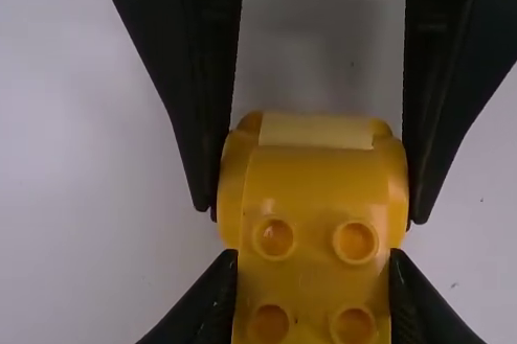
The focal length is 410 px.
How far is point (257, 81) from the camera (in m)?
0.15
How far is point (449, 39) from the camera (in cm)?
8.8
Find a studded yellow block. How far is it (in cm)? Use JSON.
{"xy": [313, 195], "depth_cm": 9.1}
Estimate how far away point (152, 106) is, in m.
0.15
